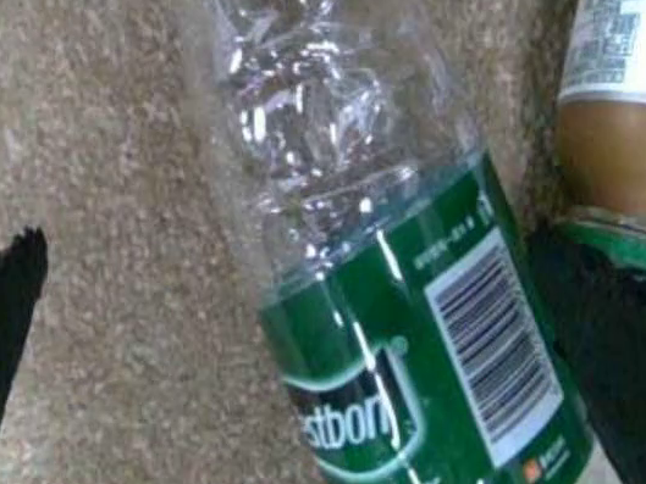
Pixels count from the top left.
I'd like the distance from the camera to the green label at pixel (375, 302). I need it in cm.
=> about 12.3 cm
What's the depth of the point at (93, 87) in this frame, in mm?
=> about 165 mm
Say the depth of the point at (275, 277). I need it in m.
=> about 0.130 m
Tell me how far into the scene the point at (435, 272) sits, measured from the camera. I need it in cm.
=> about 12.3 cm
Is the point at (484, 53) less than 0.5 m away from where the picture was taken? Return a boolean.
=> true
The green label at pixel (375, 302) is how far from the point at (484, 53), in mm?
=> about 90 mm
